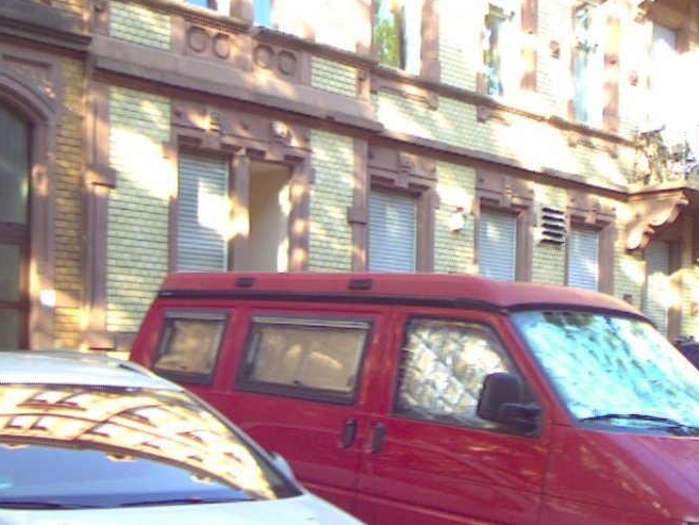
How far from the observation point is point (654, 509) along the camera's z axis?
14.4 ft

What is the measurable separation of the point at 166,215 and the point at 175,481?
829cm

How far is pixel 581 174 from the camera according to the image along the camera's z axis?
58.3 ft

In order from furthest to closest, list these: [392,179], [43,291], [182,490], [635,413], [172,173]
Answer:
[392,179] → [172,173] → [43,291] → [635,413] → [182,490]

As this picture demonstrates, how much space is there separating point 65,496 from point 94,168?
8093 millimetres

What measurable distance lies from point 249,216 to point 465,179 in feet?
11.7

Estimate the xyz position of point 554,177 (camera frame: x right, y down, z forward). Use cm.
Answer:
(317, -124, 1752)

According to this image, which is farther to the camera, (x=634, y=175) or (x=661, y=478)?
(x=634, y=175)

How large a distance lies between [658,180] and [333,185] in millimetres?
7053

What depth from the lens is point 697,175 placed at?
20652mm

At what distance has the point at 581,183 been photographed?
17984 millimetres

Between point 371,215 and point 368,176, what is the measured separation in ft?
2.05

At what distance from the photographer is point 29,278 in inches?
431

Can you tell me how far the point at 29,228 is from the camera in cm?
1101

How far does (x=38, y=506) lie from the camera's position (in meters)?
3.38

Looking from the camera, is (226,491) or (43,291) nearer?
(226,491)

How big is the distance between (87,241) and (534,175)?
8244 millimetres

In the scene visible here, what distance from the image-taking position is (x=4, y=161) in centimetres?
1182

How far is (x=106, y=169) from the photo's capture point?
37.3ft

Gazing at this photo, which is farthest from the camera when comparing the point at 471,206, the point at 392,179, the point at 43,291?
the point at 471,206

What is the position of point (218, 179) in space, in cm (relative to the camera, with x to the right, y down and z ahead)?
(-159, -96, 1278)

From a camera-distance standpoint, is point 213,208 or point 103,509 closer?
point 103,509

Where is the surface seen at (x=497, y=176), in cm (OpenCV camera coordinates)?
(215, -121, 1648)
